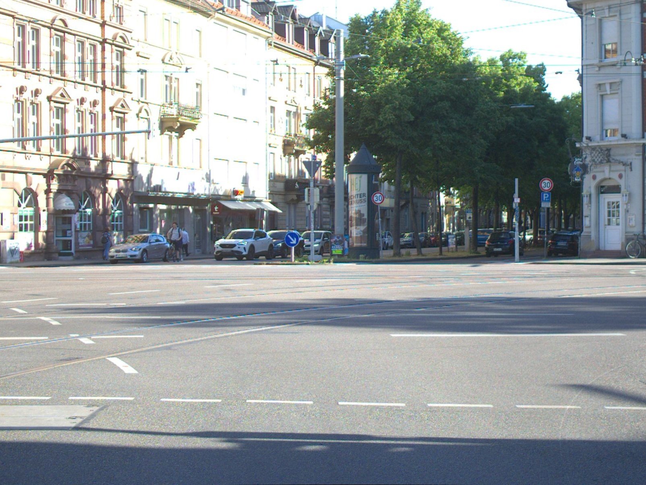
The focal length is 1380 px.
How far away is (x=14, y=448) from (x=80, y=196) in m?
61.2

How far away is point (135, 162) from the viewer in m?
75.4

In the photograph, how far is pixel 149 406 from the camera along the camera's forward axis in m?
10.6

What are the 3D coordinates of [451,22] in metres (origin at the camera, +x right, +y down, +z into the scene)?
(6.51, -11.01, 69.84)

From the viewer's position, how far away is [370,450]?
29.1 feet

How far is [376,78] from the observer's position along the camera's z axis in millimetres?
67800

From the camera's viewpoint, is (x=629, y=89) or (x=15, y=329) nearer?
(x=15, y=329)

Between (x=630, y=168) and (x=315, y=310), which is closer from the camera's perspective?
(x=315, y=310)

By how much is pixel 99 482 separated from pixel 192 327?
1046 centimetres

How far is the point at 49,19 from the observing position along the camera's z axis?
218 ft

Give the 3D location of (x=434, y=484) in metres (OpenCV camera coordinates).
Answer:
(0.63, 1.35, 7.80)

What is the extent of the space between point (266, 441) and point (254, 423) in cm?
83

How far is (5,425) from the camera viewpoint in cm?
950

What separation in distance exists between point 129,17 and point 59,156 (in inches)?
446

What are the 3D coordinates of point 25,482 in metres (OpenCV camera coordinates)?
(-1.64, 1.31, 7.65)

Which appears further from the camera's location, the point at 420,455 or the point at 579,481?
the point at 420,455

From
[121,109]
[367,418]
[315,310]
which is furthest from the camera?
[121,109]

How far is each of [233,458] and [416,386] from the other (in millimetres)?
3940

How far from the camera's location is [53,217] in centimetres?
6725

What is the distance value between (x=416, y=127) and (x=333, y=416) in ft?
193

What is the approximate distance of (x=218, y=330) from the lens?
1745cm

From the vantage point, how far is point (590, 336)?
17.2m

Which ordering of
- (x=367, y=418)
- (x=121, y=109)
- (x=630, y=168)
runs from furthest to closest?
1. (x=121, y=109)
2. (x=630, y=168)
3. (x=367, y=418)
